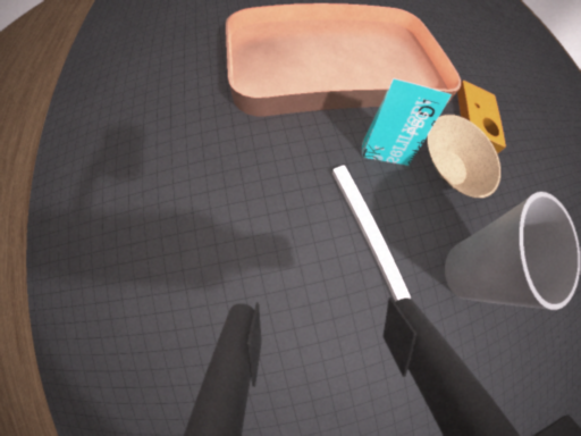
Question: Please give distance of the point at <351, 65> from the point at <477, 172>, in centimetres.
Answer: 16.7 centimeters

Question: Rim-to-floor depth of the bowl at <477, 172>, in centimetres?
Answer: 2.7 centimeters

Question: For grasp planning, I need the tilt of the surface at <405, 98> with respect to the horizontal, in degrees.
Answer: 80°

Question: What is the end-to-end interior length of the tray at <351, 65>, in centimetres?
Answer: 23.7 centimeters

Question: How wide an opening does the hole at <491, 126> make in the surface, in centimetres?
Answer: 2.4 centimeters

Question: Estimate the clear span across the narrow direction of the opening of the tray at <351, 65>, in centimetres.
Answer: 14.7 centimeters

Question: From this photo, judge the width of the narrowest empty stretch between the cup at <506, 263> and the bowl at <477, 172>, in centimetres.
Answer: 2.6 centimeters

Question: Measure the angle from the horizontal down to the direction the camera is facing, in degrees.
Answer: 74°

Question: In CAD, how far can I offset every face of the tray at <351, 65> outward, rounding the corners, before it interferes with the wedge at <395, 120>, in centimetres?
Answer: 4.0 centimeters

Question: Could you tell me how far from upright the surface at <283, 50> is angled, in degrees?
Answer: 90°

